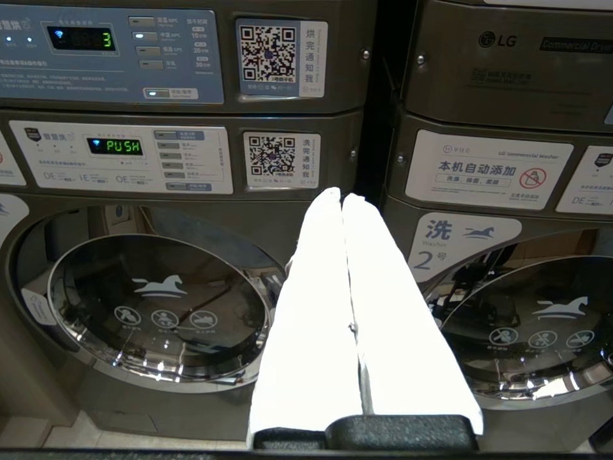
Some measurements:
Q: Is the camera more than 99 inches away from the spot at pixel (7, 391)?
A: No.
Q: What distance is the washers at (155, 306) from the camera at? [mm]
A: 802 millimetres.
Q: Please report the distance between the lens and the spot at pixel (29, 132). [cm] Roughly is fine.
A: 54 centimetres.
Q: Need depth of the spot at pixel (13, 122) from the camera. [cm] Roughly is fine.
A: 53 centimetres.
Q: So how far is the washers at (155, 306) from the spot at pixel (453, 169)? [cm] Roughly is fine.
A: 59 centimetres.
